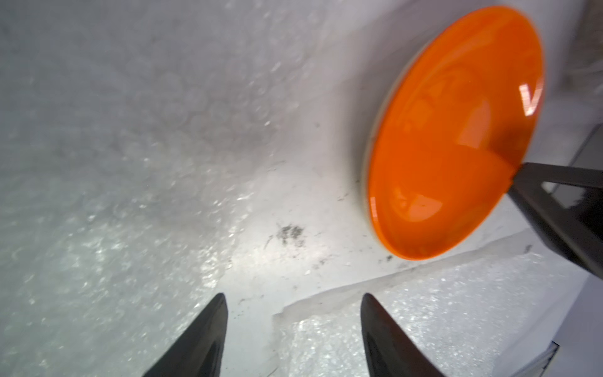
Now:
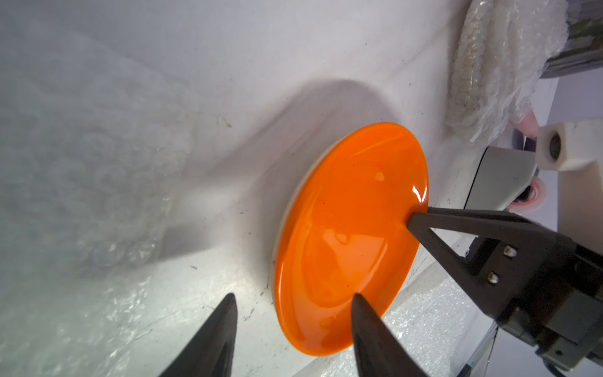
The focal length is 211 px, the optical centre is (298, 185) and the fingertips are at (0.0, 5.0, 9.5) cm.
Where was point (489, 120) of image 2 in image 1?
out of view
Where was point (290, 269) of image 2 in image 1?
[386, 152]
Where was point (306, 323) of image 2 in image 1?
[392, 221]
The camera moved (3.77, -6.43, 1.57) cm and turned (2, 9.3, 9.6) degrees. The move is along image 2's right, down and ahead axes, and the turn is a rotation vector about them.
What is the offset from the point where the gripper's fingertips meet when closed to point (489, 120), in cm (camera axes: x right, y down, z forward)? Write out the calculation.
Same point in image 1: out of view, so can't triangulate
Estimated depth: about 19.0 cm
Right of the camera: about 17.2 cm
Down from the camera: about -5.5 cm
Offset = (right, down, depth) - fingertips = (17.2, -5.5, 19.0) - (0.0, 5.0, 9.5) = (17.2, -10.5, 9.5) cm
Would the fingertips close on that exact spot? no
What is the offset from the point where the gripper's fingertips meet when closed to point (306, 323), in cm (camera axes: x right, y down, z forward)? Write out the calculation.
Same point in image 1: (392, 221)
Lens distortion: small
With the camera's turn undone = (392, 221) rotated by (-2, -9.3, -9.6) degrees = (359, 214)
Shift in y = 214 - 323 = -109 px
Pixels from centre = 214 - 185 = 29 px
Depth = (focal length * move down - pixels from centre * move ahead) / shift = (211 * (-6.43) - 29 * 1.57) / (-109) = (-1356.73 - 45.53) / (-109) = -1402.26 / (-109) = 12.9 cm
Right of the camera: about 0.5 cm
Down from the camera: about 7.9 cm
Offset = (right, down, depth) - fingertips = (0.5, 7.9, 12.9) - (0.0, 5.0, 9.5) = (0.5, 2.9, 3.4) cm
Would the fingertips close on that exact spot? no
